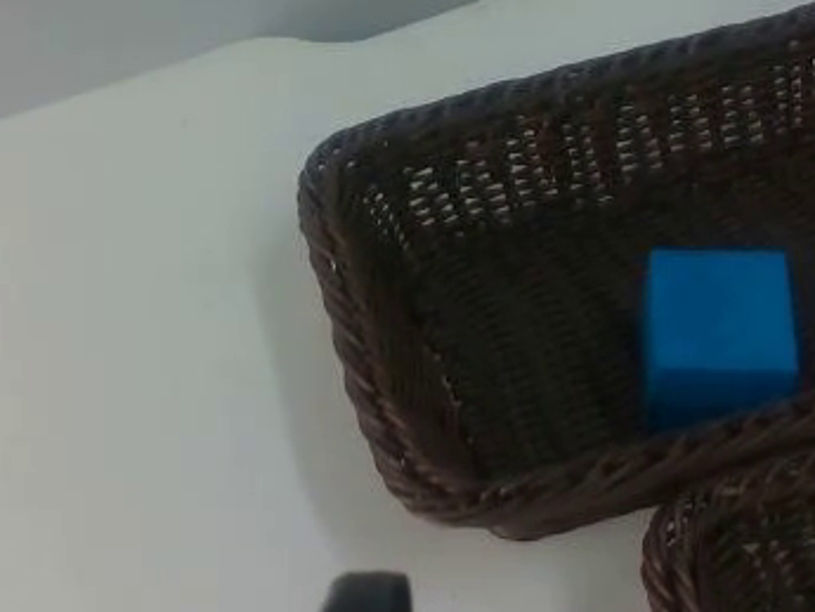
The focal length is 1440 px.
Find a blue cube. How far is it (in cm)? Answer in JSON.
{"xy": [719, 317], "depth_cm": 51.1}
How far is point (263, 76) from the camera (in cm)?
71.1
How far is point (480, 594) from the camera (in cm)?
52.1
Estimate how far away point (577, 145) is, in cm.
60.0
